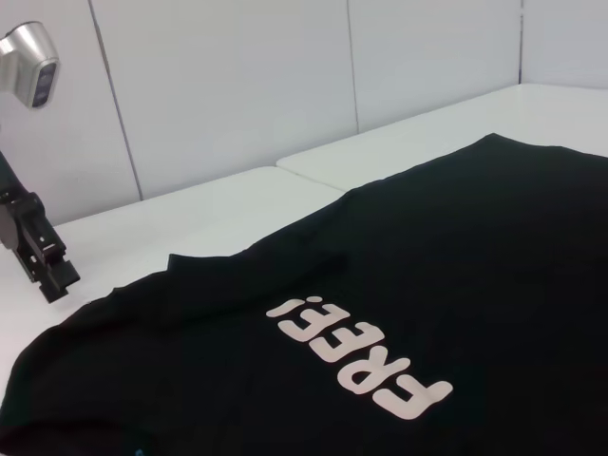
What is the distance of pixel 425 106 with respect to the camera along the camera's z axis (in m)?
1.04

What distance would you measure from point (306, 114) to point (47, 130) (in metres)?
0.38

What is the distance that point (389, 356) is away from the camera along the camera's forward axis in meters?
0.40

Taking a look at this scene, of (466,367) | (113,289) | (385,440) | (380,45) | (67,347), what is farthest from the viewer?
(380,45)

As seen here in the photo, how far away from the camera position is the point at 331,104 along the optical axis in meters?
0.94

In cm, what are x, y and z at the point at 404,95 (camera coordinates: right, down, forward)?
(16.6, -23.5, 100.9)

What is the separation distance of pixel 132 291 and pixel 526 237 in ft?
1.19

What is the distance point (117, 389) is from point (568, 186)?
0.51 m

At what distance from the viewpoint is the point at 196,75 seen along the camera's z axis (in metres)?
0.80

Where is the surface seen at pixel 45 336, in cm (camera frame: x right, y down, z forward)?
(-21.2, 8.6, 46.6)

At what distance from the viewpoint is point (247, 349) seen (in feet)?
1.42

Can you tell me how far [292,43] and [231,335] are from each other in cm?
55.0

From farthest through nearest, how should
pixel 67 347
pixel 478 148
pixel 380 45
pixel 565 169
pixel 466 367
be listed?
pixel 380 45
pixel 478 148
pixel 565 169
pixel 67 347
pixel 466 367

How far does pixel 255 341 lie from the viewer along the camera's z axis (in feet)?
1.44

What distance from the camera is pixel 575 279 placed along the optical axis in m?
0.46

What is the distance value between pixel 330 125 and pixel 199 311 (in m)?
0.54

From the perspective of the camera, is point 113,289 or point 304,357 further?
point 113,289

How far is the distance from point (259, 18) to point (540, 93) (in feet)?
1.80

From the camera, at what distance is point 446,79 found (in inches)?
41.18

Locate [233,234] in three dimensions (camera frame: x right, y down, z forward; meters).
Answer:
(-0.086, 0.005, 0.653)

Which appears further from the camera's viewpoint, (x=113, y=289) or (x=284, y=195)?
(x=284, y=195)

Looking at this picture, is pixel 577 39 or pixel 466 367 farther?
pixel 577 39

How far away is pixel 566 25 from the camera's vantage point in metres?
1.01
